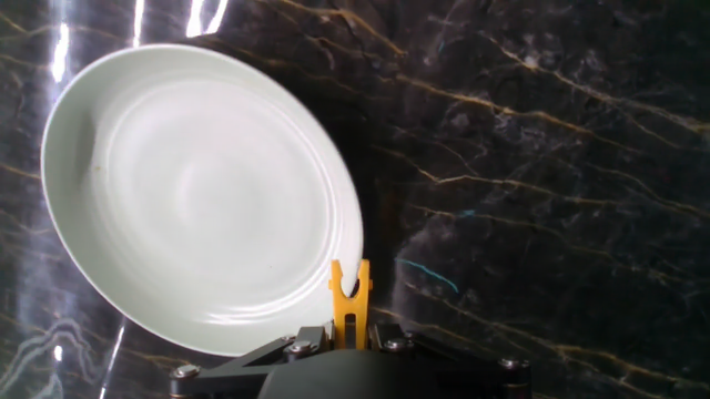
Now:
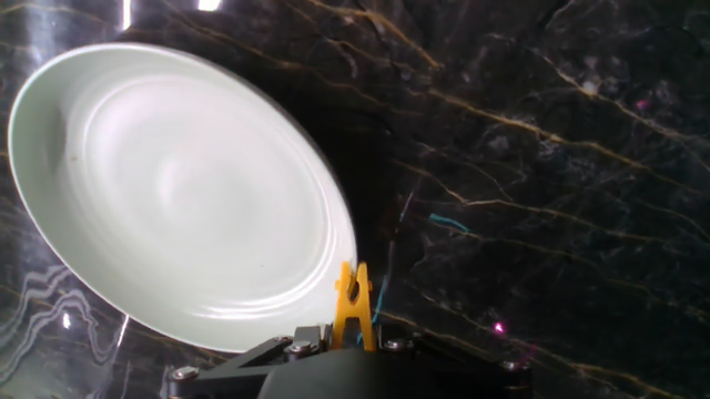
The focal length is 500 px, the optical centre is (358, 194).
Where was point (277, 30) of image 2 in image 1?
[265, 32]
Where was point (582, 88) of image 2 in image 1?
[525, 62]
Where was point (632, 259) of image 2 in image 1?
[591, 225]
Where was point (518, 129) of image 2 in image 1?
[475, 105]
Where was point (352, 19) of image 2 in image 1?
[328, 17]
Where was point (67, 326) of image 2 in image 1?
[58, 356]
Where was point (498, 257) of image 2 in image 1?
[471, 234]
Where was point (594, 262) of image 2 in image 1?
[557, 230]
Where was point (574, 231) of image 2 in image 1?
[535, 200]
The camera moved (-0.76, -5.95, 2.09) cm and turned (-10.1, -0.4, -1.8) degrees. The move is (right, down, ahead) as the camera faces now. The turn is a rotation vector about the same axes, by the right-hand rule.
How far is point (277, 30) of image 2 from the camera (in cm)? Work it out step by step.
Same point in image 1: (265, 32)
Lens distortion: small
Corrected for the turn = (265, 32) rotated by (10.1, 0.4, 1.8) degrees = (268, -75)
Shift in y = -75 - 30 = -105 px
Pixels from centre = -75 - 194 = -269 px
Depth = (focal length * move down - pixels from centre * move ahead) / shift = (500 * (-5.95) - (-269) * 2.09) / (-105) = (-2975 - (-562.21)) / (-105) = -2412.79 / (-105) = 23.0 cm
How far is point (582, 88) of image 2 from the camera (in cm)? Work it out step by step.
Same point in image 1: (525, 62)
Lens distortion: small
Corrected for the turn = (525, 62) rotated by (10.1, 0.4, 1.8) degrees = (546, -33)
Shift in y = -33 - 88 = -121 px
Pixels from centre = -33 - 194 = -227 px
Depth = (focal length * move down - pixels from centre * move ahead) / shift = (500 * (-5.95) - (-227) * 2.09) / (-121) = (-2975 - (-474.43)) / (-121) = -2500.57 / (-121) = 20.7 cm
